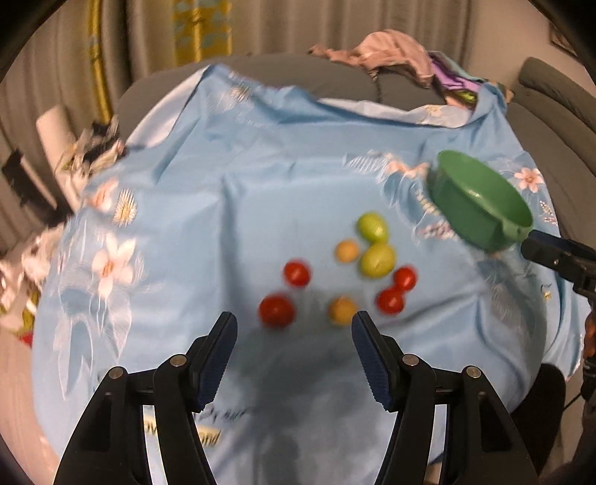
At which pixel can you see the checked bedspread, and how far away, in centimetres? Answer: Not in the image
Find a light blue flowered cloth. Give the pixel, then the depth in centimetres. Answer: (231, 209), 28.7 cm
